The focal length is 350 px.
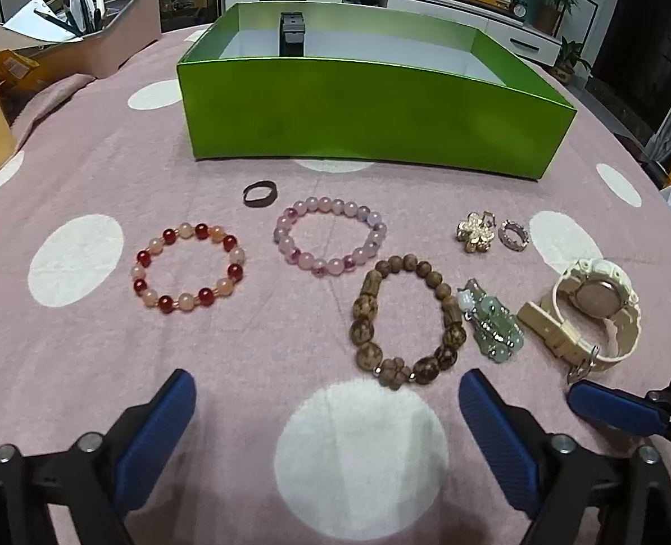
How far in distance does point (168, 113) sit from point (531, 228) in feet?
1.017

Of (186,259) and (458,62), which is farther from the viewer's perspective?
(458,62)

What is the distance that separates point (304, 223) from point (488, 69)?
0.287m

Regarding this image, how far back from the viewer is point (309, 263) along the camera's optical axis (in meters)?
0.173

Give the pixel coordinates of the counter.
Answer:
[45,369]

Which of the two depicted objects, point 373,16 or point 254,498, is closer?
point 254,498

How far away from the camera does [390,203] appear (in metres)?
0.211

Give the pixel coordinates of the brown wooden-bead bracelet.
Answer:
(402,321)

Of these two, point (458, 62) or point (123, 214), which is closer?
point (123, 214)

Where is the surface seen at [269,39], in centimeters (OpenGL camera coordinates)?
(-7.1, 25.9, -31.4)

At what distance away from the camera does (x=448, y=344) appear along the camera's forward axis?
0.152 meters

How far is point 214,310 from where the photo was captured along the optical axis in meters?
0.157

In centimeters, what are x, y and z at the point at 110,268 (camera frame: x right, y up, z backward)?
(-12.4, 0.3, -16.2)

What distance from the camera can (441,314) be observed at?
16.8 centimetres

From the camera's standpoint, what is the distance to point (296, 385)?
0.460ft

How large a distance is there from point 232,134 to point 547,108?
8.61 inches

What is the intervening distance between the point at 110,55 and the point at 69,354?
39.0cm

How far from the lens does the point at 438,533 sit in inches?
4.19

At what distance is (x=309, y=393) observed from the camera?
139 millimetres
